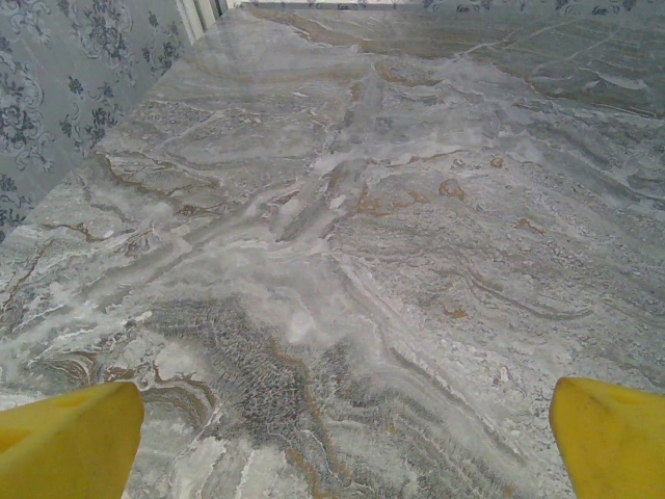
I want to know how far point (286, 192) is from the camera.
Roughly 0.228 m from the viewpoint.

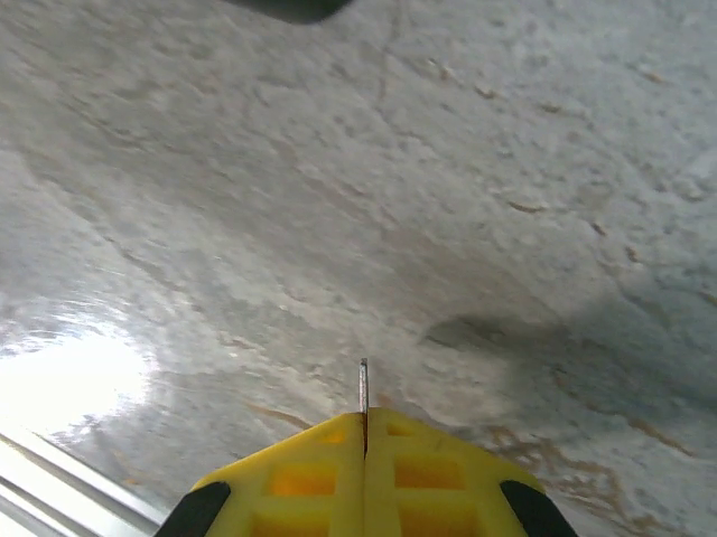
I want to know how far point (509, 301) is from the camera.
Roughly 0.084 m from the viewpoint.

